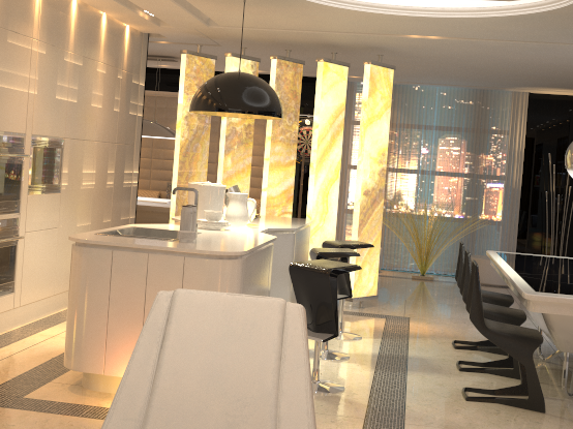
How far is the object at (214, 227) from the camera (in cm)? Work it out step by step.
Edge pixels: (198, 227), (227, 226)
Real size ≈ 21.2 cm
Size in the image = √((227 − 198)² + (227 − 226)²) = 29 px
Focal length ≈ 920 px
Distance from the camera = focal length × real size ÷ size in the image = 920 × 21.2 ÷ 29 = 672.6 cm
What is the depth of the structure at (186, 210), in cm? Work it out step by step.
Edge pixels: (184, 186), (192, 241)
Real size ≈ 34.8 cm
Size in the image = √((192 − 184)² + (241 − 186)²) = 56 px
Distance from the camera = focal length × real size ÷ size in the image = 920 × 34.8 ÷ 56 = 571.7 cm
